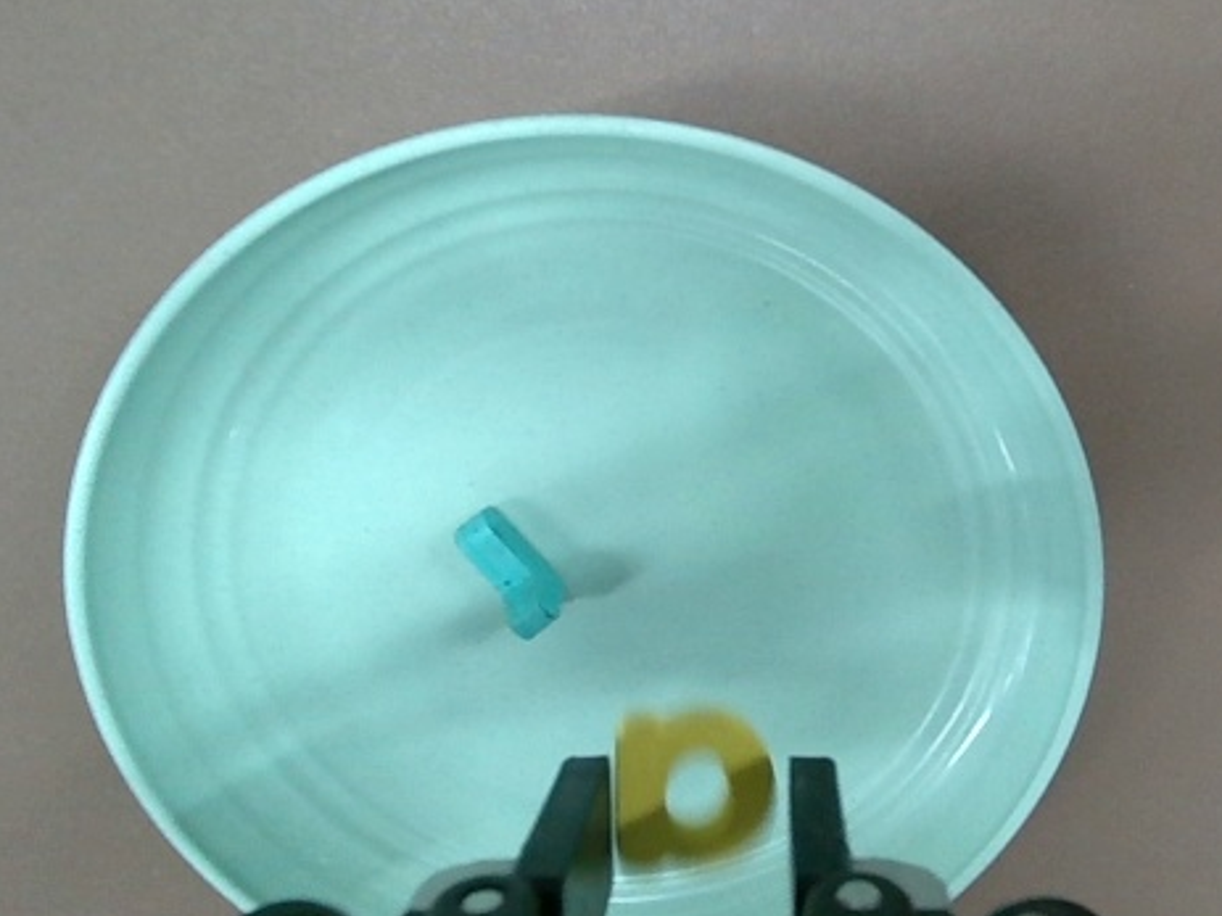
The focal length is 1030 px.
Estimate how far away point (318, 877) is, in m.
0.22
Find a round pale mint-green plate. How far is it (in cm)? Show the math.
Location: (790, 458)
Edges: (66, 550), (1088, 481)
Apparent size = sqrt((1088 - 66)^2 + (550 - 481)^2) = 1024 px
Actual size ≈ 18.9 cm
Depth = focal length * actual size / apparent size = 1030 * 18.9 / 1024 = 19.0 cm
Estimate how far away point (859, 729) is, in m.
0.23
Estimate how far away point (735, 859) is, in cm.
14.3
